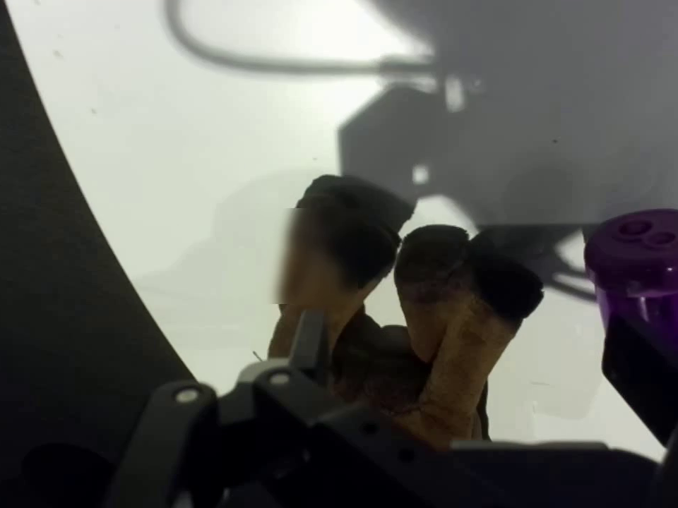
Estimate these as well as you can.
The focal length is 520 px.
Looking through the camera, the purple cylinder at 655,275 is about 17 cm away.
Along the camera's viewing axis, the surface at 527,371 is 26 cm out.
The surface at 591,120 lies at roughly 19 cm from the camera.
